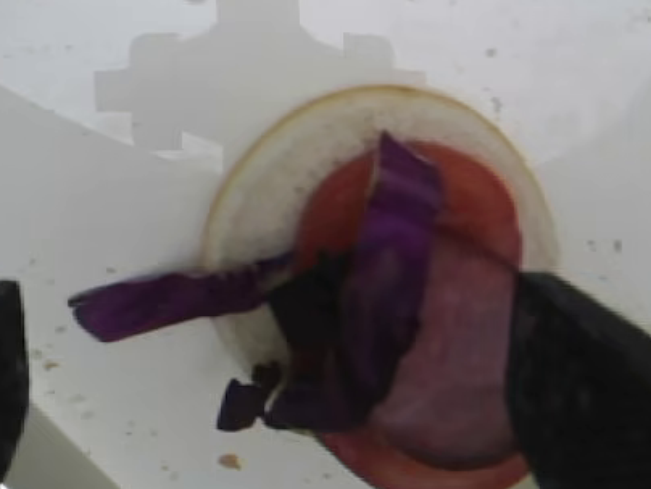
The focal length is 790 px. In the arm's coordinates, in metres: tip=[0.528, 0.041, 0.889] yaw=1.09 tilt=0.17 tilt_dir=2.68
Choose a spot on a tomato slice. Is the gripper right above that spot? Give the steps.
Tomato slice: at (477, 212)
Where the gripper would land: (264, 189)
Error right in the image: about 0.054 m
Error up in the image: about -0.004 m
Image right, in the arm's axes = (cos(yaw), sin(yaw)) = (cos(1.09), sin(1.09)) = (0.462, 0.887)
Image up, in the arm's axes = (-sin(yaw), cos(yaw)) = (-0.887, 0.462)
Move = error right * image right + error up * image up = 0.054 * (0.462, 0.887) + (-0.004) * (-0.887, 0.462) = (0.028, 0.046) m
Goal = tip + move = (0.528, 0.041) + (0.028, 0.046) = (0.556, 0.087) m
Length of the move = sqrt(0.028^2 + 0.046^2) = 0.054 m
Lined up (within 0.02 m)? 0.054 >= 0.02, so no
